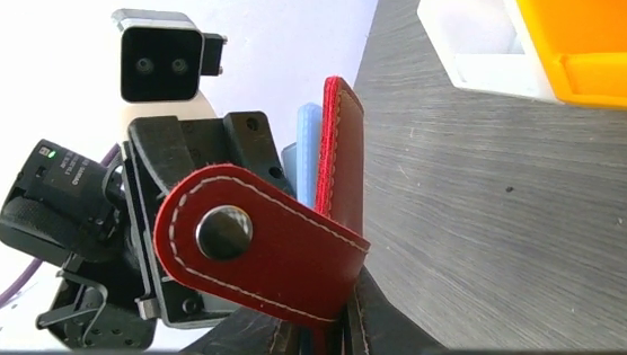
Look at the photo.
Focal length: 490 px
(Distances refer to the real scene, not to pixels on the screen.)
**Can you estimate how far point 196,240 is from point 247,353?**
0.020 m

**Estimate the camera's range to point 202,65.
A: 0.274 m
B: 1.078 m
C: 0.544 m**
A

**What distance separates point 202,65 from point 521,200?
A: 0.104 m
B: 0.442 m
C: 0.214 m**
C

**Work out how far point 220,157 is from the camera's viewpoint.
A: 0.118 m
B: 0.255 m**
B

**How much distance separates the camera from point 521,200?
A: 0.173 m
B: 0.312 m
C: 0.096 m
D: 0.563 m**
B

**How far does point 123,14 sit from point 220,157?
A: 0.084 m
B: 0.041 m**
A

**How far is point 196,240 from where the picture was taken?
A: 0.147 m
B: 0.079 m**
B

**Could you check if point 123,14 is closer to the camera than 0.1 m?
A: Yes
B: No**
B

